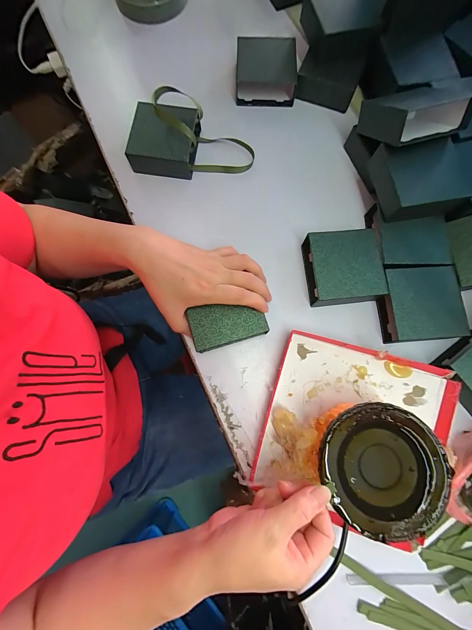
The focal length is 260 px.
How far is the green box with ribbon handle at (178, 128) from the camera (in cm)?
37.1
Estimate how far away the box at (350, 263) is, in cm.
34.5
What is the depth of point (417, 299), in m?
0.32
